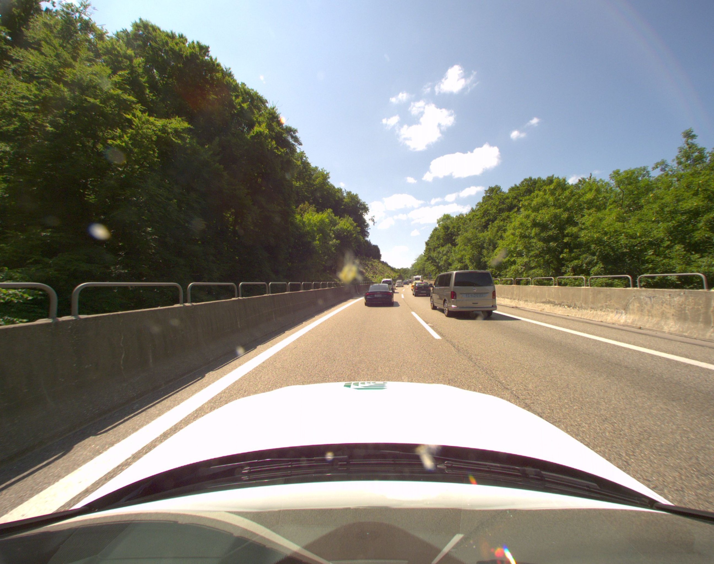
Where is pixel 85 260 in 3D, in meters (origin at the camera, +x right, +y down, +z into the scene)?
(-17.36, -1.26, 16.75)

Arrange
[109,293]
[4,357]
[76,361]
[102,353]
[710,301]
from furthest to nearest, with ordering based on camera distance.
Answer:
1. [109,293]
2. [710,301]
3. [102,353]
4. [76,361]
5. [4,357]

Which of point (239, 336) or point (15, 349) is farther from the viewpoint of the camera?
point (239, 336)

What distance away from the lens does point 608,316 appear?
29.2 feet

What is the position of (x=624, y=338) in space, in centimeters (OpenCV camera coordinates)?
(639, 140, 651)

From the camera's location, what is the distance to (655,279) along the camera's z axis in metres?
12.8

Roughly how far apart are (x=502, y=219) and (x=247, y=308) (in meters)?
52.9

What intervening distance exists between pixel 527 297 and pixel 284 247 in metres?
36.3

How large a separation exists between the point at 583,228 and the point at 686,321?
1403 cm

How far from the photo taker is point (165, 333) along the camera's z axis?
4.27 m

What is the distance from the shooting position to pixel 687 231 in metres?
12.6

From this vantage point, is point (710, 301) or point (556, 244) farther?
point (556, 244)

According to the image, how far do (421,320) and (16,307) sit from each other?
19.1 meters

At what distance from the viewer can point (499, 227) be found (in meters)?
42.9

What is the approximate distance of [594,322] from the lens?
29.4 ft

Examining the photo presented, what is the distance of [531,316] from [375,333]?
705cm

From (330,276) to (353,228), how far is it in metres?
15.2

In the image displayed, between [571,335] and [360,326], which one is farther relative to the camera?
[360,326]

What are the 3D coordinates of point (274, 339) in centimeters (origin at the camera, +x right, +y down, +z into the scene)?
(-227, 153, 695)

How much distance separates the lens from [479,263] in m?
41.2

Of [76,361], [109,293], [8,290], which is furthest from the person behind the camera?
[109,293]

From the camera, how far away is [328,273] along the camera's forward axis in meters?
79.2

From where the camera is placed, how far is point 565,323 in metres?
8.75
